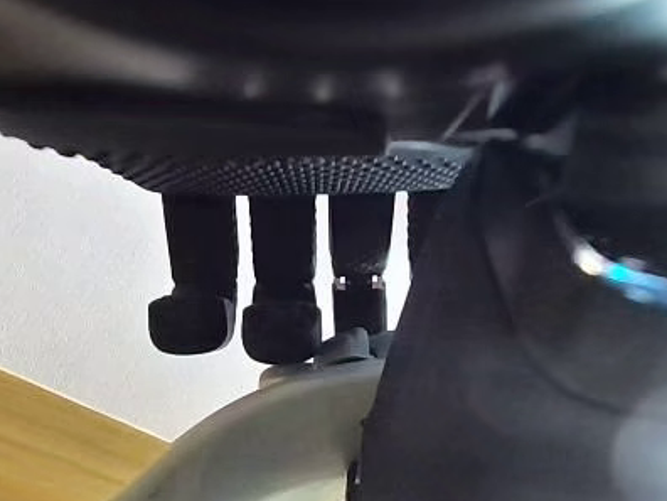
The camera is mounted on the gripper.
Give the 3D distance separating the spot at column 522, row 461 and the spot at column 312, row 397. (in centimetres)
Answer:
4.7 cm
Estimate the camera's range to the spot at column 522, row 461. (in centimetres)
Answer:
5.3 cm
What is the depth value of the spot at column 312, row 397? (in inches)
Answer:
3.7 in
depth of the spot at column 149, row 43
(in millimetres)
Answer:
50 mm
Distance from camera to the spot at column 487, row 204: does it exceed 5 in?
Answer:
no
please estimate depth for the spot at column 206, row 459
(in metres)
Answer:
0.096 m
